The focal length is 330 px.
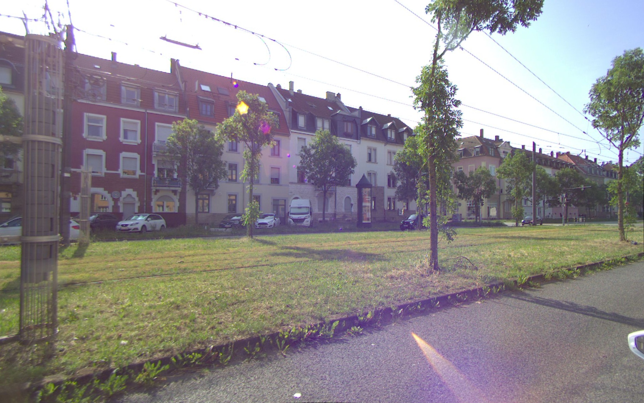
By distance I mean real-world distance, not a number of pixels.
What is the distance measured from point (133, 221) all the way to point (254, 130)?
36.8 ft

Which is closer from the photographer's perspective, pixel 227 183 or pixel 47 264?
pixel 47 264

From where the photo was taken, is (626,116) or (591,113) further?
(591,113)

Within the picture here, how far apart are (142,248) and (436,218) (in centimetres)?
990

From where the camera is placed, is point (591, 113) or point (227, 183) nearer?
point (591, 113)

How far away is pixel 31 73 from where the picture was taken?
3159 millimetres

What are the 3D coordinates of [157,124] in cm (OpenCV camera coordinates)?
(-1663, -761, 3291)

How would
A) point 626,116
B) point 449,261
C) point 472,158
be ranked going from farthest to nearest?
point 472,158
point 626,116
point 449,261

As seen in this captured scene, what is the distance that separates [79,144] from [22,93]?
32606 millimetres

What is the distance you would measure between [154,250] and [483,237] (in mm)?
13582

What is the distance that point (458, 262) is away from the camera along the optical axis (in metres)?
7.74

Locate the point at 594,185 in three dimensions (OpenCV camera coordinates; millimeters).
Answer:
(60354, -3872, 73879)

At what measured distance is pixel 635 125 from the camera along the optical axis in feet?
48.8

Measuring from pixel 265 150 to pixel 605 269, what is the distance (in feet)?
115

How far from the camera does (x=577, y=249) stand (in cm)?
1012

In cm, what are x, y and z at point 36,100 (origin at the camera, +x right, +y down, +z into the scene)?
(-266, -92, 305)

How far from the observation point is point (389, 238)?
14.9 m

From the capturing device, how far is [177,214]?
33616mm

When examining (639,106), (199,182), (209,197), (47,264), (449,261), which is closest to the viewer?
(449,261)

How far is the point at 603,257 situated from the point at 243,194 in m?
33.3

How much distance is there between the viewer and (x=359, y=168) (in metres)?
47.3

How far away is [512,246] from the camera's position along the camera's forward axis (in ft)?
35.8

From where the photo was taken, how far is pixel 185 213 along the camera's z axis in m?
34.1
